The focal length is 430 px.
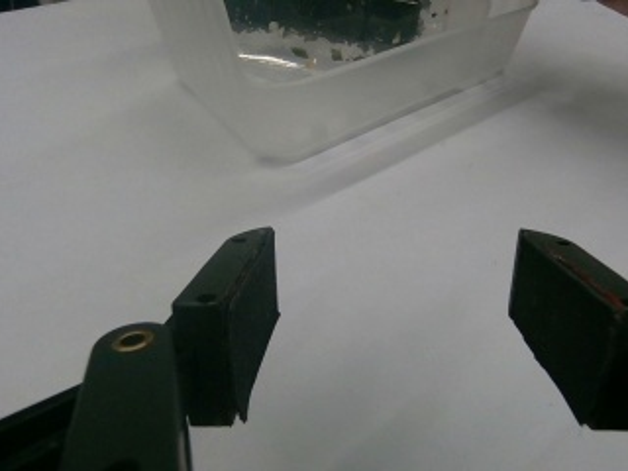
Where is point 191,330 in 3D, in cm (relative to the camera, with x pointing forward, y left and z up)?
(7.1, 2.0, -1.5)

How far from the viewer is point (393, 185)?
0.225 metres

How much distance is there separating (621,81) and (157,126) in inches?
13.45

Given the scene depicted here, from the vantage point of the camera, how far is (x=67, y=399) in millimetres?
65

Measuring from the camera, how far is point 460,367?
15.7 centimetres

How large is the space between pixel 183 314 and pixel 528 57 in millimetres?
362

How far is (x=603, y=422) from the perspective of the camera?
0.069 meters

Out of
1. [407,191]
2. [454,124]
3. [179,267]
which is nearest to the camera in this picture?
[179,267]

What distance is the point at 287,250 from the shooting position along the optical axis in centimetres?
19.6

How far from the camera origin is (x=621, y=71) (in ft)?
1.055

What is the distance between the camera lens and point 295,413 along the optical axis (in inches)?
5.80

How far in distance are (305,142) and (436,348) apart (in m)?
0.127

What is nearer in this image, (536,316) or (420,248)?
(536,316)

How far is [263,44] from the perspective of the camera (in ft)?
1.042

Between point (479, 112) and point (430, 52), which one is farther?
point (479, 112)

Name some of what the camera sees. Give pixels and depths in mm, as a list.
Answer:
- white worktop [55,197]: 217 mm

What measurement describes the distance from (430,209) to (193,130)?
5.67 inches

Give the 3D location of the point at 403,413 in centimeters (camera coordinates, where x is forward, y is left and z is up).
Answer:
(14.7, -3.2, -6.2)
